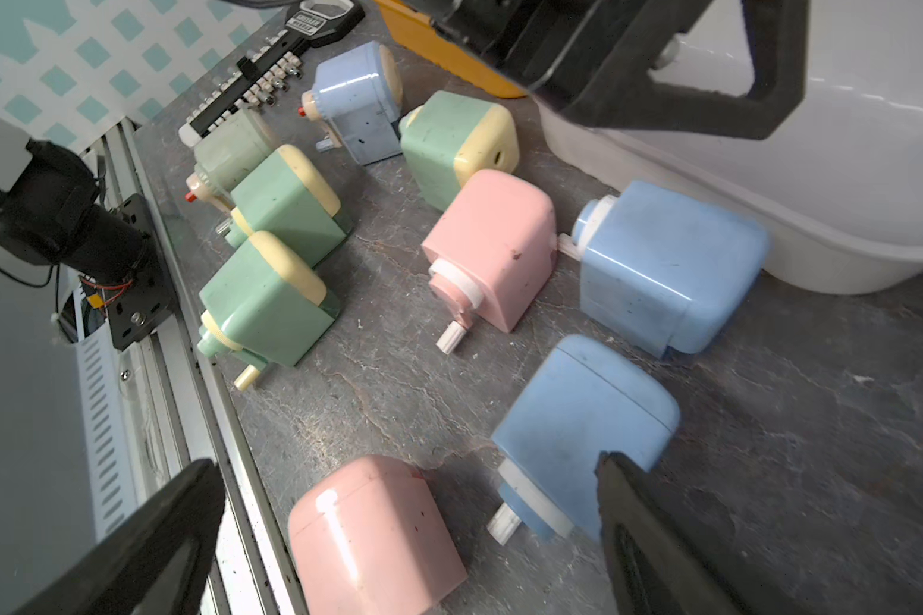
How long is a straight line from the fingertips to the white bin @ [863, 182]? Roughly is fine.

around 32 cm

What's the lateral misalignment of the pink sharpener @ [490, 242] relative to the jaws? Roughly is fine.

right by 5 cm

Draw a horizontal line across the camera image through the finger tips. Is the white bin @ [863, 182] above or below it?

above

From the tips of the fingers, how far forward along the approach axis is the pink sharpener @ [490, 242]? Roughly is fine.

around 14 cm

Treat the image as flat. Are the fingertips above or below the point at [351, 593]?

above

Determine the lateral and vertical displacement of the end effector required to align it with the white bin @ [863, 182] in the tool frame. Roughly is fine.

right by 27 cm; up by 2 cm

